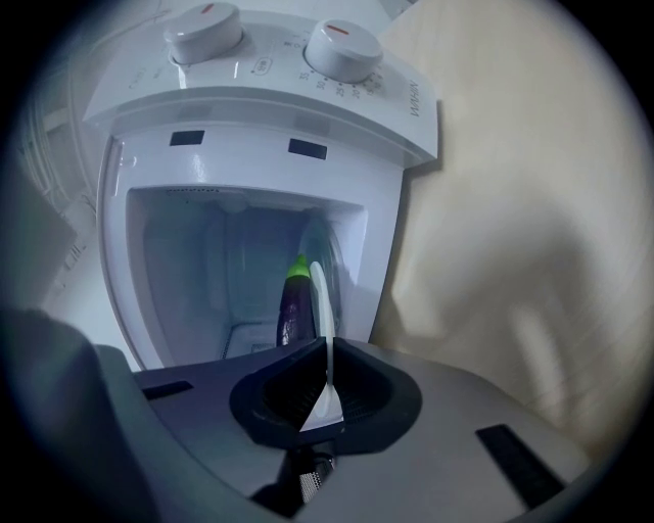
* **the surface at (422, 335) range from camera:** 116 millimetres
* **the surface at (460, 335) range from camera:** 86 millimetres
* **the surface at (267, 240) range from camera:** 327 millimetres
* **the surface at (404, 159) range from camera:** 100 millimetres
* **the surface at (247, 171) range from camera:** 80 millimetres
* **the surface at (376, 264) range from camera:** 136 millimetres
